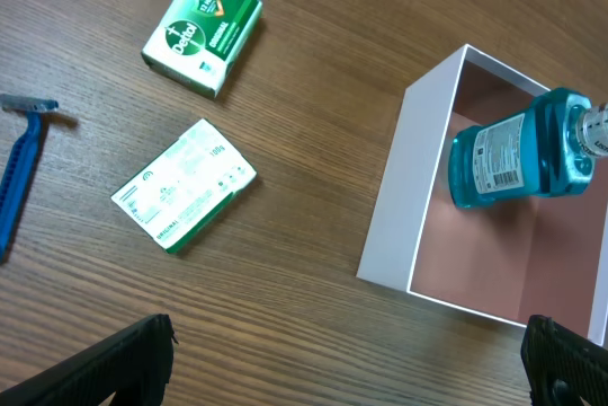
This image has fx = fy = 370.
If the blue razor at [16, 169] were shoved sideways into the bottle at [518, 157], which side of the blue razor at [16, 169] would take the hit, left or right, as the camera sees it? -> Right
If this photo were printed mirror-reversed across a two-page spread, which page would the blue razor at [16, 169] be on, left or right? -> Right
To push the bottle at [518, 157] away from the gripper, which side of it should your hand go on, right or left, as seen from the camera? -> Left
